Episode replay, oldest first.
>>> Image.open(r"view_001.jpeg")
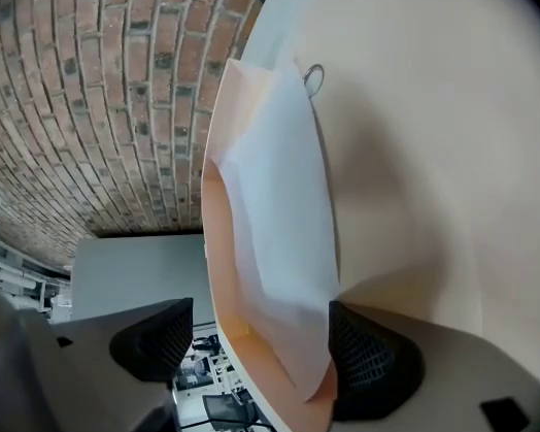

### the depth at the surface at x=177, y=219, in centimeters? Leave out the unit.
76.5

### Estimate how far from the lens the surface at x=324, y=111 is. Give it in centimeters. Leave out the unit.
10.5

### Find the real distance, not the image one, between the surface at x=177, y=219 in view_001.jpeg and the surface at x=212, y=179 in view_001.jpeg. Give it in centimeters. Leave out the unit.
66.3

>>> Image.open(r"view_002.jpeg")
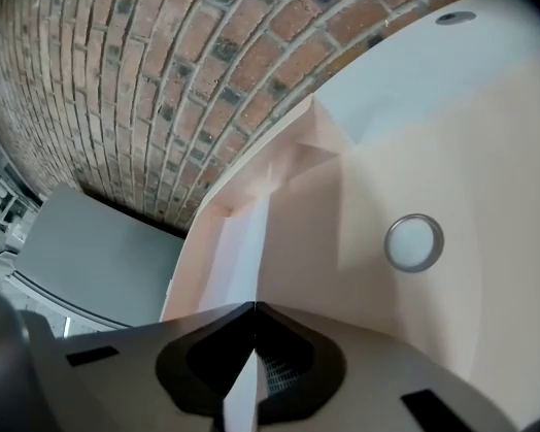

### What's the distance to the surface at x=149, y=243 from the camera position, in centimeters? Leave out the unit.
62.9

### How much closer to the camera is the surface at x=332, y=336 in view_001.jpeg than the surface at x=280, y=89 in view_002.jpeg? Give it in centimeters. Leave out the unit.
17.5

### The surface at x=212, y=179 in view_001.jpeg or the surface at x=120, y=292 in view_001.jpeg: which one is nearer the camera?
surface at x=212, y=179 in view_001.jpeg

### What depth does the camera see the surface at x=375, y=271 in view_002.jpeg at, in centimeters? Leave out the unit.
7.1

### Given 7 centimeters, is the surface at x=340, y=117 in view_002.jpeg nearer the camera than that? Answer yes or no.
no

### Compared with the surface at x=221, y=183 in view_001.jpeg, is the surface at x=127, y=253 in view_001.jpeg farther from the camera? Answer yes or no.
yes

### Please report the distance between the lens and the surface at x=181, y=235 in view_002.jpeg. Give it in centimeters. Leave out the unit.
82.3

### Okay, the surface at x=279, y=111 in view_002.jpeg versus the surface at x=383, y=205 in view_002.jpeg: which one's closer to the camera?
surface at x=383, y=205 in view_002.jpeg

